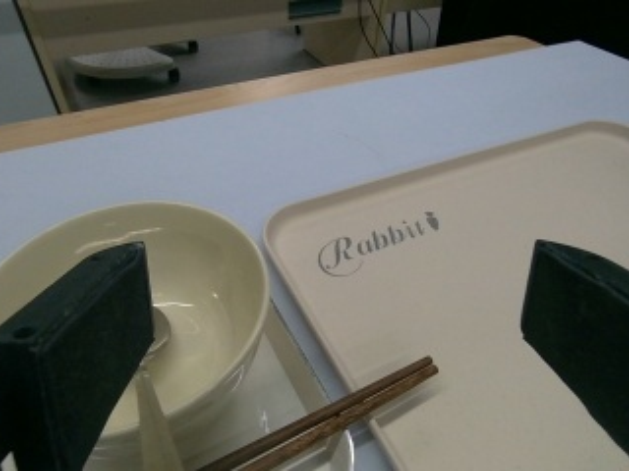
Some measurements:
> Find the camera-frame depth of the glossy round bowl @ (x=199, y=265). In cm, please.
22.2
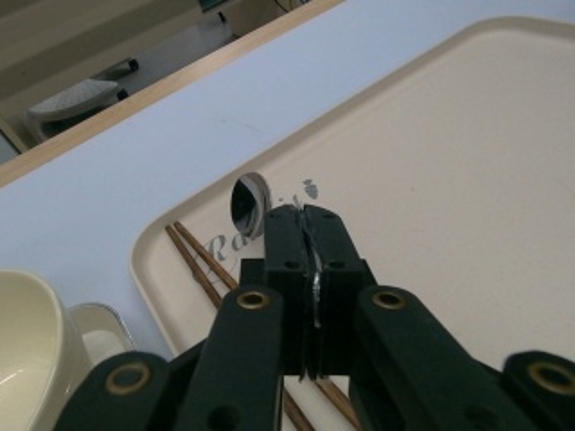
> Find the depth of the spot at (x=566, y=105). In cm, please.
27.5
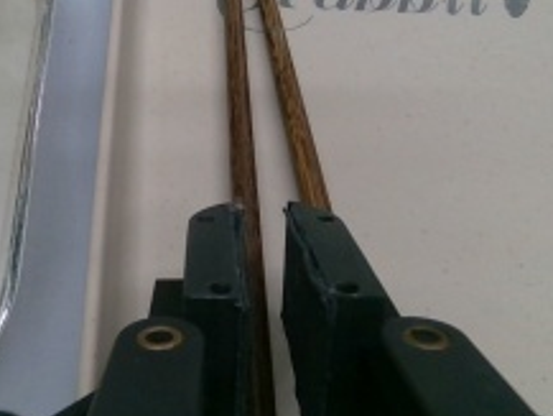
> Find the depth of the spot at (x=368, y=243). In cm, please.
11.2
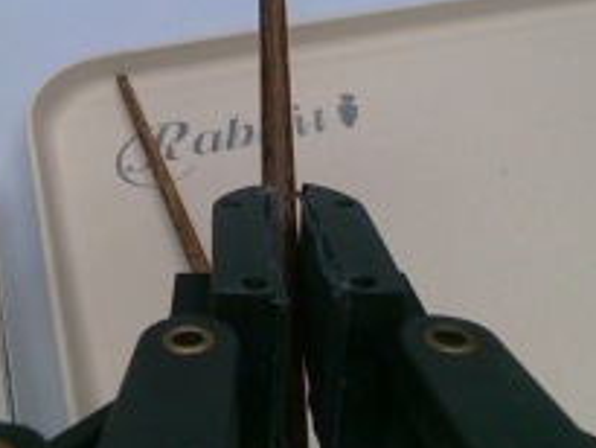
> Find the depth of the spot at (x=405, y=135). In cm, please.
25.6
